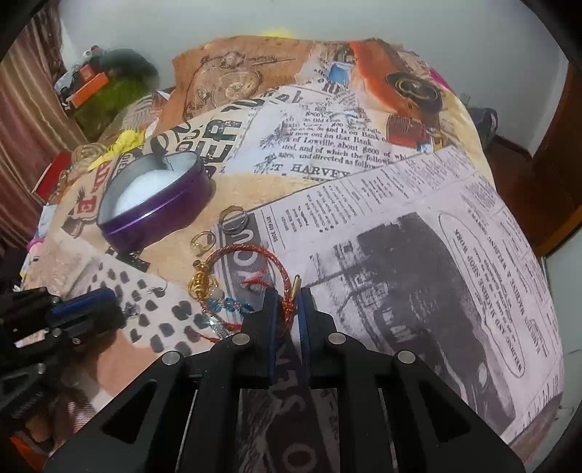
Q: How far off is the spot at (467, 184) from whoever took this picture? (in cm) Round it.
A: approximately 15 cm
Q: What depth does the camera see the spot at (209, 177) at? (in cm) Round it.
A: approximately 20 cm
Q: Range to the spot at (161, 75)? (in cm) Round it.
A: approximately 112 cm
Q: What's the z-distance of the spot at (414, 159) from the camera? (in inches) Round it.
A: approximately 7 in
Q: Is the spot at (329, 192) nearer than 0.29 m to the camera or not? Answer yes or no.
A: yes
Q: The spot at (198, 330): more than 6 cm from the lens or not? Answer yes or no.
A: yes
